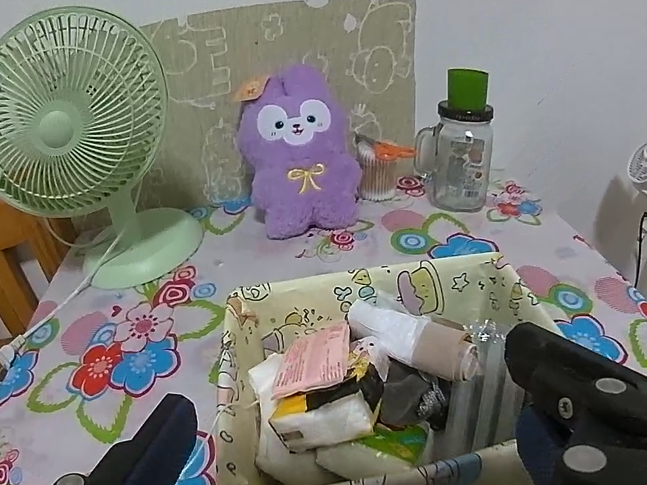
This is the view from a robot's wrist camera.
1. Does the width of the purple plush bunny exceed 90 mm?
yes
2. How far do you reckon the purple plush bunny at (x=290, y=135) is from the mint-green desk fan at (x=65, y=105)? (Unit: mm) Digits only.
265
